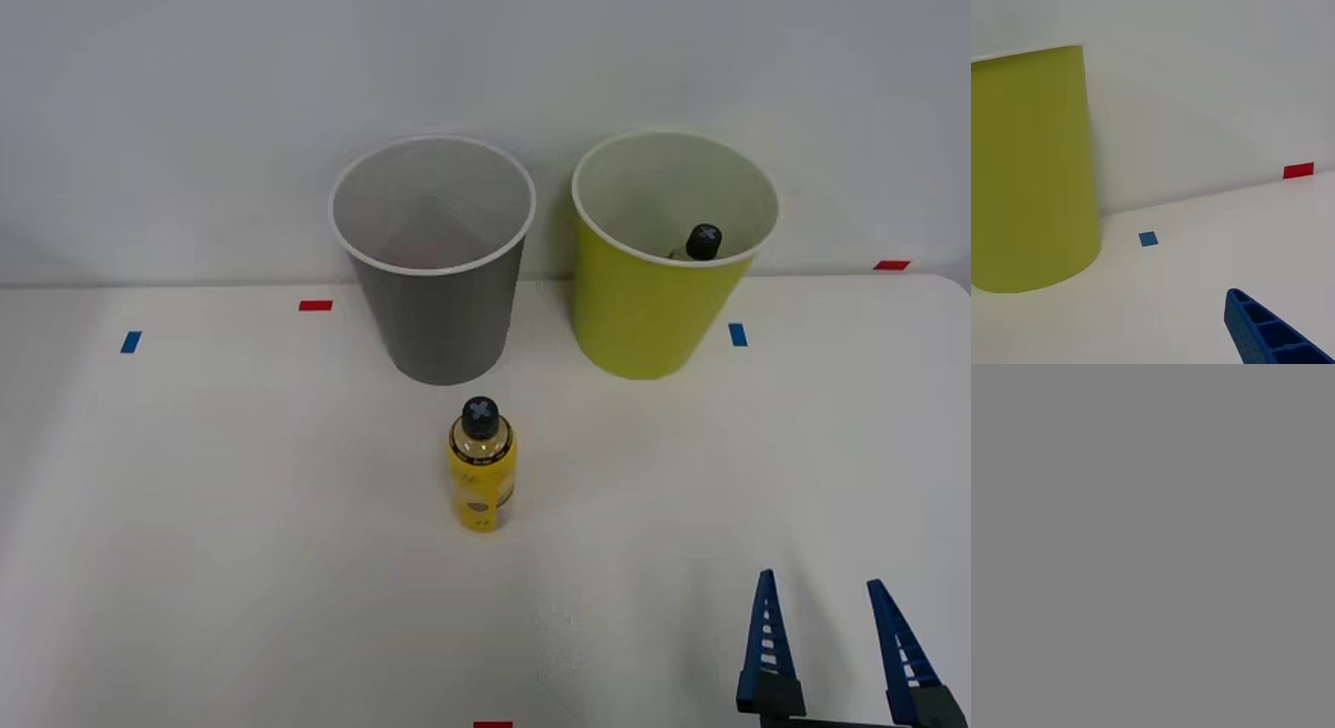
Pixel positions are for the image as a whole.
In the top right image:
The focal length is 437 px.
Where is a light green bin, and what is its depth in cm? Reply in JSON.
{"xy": [1006, 168], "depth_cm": 40.7}
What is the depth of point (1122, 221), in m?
0.590
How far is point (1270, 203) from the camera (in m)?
0.561
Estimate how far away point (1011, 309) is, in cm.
41.9
